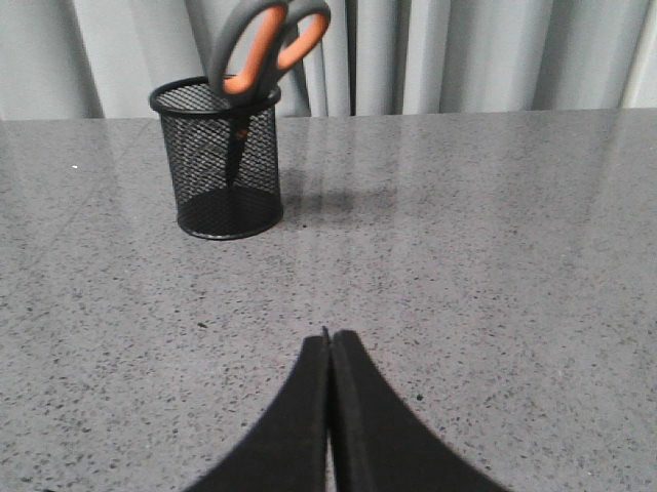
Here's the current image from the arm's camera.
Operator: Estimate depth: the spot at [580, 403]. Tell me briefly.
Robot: I'd say 23.9 cm.
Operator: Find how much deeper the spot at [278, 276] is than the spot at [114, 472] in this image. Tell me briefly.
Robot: It's 11.6 cm farther away.
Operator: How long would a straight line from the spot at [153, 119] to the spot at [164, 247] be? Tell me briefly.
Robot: 28.6 cm or so.
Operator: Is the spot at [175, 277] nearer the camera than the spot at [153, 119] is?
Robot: yes
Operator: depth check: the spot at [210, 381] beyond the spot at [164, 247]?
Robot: no
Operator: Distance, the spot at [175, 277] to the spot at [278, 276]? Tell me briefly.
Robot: Around 6.7 cm.
